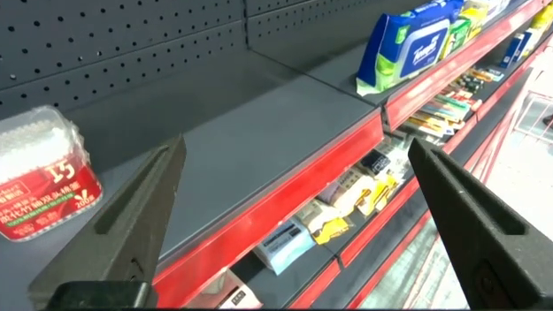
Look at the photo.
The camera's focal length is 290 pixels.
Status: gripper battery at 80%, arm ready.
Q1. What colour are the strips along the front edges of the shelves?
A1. The strips along the shelf edges are red.

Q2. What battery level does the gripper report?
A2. The gripper reports a battery level of 80%.

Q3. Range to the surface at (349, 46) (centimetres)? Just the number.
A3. 58.7

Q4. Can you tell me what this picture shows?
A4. It shows dark store-style shelves with red front edges holding various packaged goods, seen between two dark gripper fingers, with a clear red-labelled container on the left.

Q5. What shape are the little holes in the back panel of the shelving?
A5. The little holes in the back panel are round.

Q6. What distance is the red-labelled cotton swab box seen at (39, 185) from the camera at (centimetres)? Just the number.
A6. 25.6

